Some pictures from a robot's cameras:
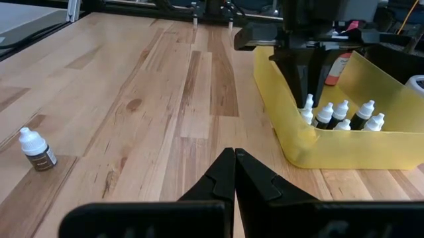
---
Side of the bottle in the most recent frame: left.
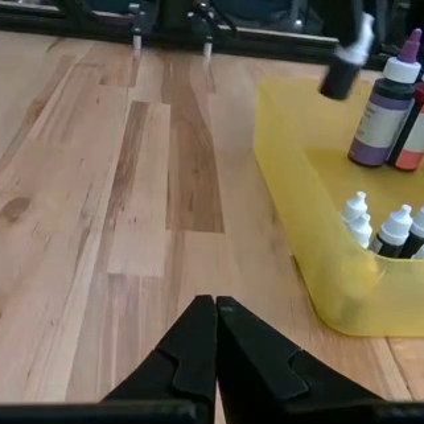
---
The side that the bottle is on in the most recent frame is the right.
